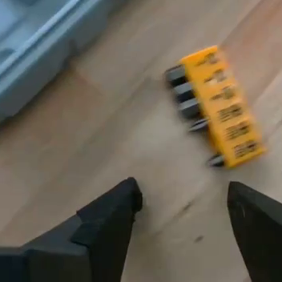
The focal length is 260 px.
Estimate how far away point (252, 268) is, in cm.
8.3
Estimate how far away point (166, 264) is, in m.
0.105
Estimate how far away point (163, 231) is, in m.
0.106
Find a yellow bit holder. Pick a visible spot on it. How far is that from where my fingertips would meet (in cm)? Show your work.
Where the fingertips would meet: at (179, 192), depth ≈ 11.0 cm
Yellow bit holder: at (222, 104), depth ≈ 10.5 cm
Ahead = object depth - fingertip depth = 10.5 - 11.0 = -0.5 cm
Right of the fingertips ≈ 1.7 cm
Down from the fingertips ≈ -3.6 cm
Total distance = √(ahead² + right² + down²) = √((-0.5)² + 1.7² + (-3.6)²) = 4.0 cm
